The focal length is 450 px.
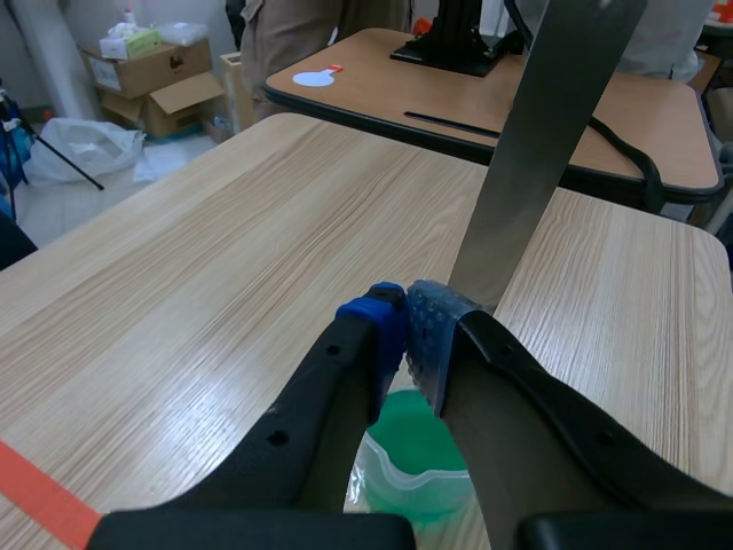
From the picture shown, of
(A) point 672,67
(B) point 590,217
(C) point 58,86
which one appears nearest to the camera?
(B) point 590,217

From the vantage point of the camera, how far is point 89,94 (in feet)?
6.843

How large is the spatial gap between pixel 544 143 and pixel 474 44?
820 mm

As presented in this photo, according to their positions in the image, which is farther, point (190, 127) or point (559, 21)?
point (190, 127)

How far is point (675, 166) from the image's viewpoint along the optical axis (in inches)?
23.66

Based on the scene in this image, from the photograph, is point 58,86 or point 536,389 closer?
point 536,389

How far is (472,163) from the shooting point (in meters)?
0.587

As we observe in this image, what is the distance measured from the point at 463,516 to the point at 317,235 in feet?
0.967

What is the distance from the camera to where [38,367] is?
332 mm

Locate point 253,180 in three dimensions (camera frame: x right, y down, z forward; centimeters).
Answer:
(-13.9, -12.4, 53.8)

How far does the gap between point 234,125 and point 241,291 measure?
2.021 m

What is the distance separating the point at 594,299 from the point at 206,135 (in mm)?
2193

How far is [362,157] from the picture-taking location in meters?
0.588

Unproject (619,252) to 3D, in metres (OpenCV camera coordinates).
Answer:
(0.261, -0.033, 0.468)

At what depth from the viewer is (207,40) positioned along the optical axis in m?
2.137

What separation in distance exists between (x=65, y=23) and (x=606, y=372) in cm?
243.6

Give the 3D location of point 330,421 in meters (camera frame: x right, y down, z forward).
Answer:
(-0.007, 0.023, 0.074)

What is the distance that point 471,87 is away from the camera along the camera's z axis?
777 millimetres

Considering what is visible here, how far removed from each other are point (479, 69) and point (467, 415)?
87.1cm

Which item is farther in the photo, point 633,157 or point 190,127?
point 190,127

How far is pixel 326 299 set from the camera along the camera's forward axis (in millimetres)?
399

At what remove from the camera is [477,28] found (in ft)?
2.817

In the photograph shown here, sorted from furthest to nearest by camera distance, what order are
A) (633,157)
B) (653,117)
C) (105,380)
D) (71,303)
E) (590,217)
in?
(653,117) > (633,157) > (590,217) > (71,303) > (105,380)
